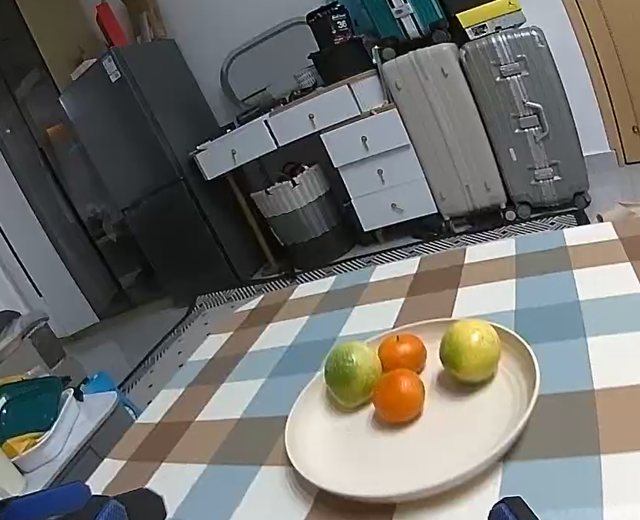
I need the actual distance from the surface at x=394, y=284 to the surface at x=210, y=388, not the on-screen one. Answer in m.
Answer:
0.27
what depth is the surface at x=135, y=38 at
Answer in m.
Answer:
2.91
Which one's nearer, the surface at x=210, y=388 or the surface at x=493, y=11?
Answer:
surface at x=210, y=388
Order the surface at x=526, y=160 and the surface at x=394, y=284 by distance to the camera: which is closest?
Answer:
surface at x=394, y=284
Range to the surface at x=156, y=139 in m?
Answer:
2.63
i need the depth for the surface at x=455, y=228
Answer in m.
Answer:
2.30
